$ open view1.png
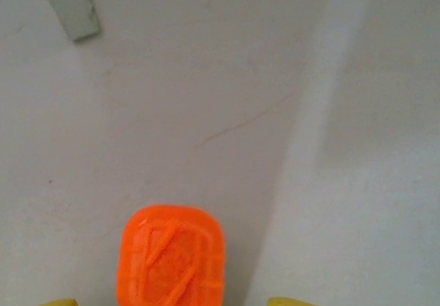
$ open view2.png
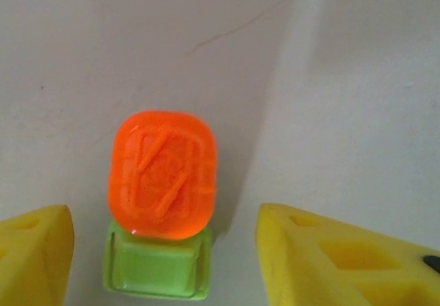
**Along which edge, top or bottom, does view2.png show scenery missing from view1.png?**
Bottom.

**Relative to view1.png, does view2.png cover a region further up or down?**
Down.

